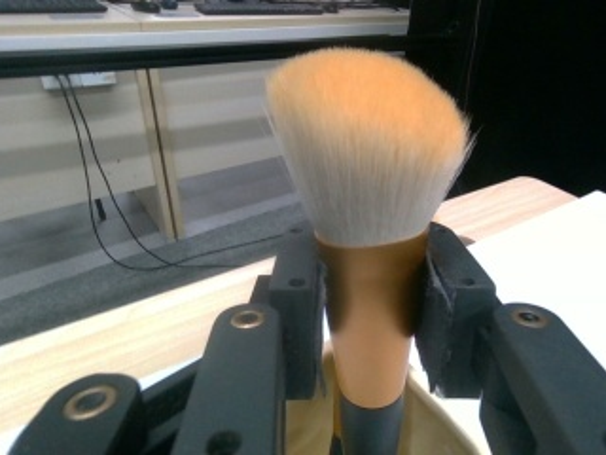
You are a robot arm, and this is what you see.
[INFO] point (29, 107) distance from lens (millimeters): 1083
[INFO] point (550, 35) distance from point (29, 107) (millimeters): 1399
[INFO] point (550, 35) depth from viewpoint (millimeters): 1091
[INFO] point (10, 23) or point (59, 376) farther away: point (10, 23)
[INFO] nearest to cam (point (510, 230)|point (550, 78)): point (510, 230)
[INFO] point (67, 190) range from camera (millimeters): 1238
